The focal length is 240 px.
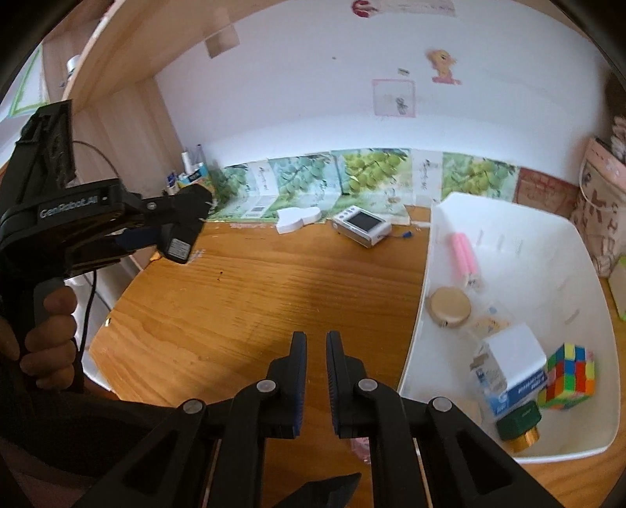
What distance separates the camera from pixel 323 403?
23.1 cm

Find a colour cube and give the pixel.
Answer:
(569, 375)

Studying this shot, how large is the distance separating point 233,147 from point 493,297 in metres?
0.601

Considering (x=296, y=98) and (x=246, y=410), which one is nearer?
(x=246, y=410)

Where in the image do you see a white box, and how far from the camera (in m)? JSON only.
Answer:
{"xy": [509, 371], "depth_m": 0.144}

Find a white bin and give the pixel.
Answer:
(579,281)

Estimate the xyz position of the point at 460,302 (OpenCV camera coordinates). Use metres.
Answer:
(0.175, 0.032, 0.255)

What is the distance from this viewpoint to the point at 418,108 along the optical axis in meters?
0.309

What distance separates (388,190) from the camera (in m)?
0.459

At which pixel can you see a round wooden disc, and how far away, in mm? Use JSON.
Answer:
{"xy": [450, 307], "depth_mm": 255}

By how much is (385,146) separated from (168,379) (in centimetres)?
53.3

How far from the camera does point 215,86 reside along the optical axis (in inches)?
14.82

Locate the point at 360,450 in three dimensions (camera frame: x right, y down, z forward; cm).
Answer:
(4.1, 16.4, 18.1)

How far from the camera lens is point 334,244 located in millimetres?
397

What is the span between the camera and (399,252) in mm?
355

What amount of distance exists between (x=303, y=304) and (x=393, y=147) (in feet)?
1.063

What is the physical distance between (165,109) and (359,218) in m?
0.598

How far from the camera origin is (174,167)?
526mm

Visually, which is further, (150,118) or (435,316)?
(150,118)

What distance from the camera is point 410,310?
0.932 ft

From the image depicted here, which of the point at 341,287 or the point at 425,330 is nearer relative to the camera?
the point at 425,330
